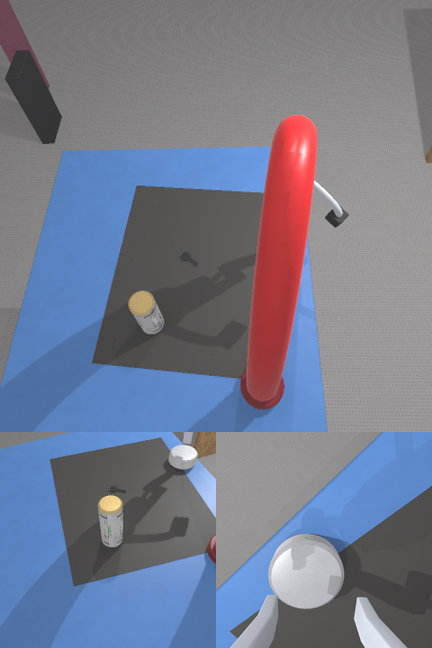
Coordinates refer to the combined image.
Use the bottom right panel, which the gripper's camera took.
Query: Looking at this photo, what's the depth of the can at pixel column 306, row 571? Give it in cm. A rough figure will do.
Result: 20 cm
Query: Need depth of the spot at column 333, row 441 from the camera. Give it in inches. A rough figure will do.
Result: 41 in
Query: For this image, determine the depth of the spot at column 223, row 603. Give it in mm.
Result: 243 mm
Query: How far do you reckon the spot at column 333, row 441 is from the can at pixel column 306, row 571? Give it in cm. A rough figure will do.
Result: 102 cm
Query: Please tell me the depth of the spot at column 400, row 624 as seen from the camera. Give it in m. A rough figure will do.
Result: 0.28 m
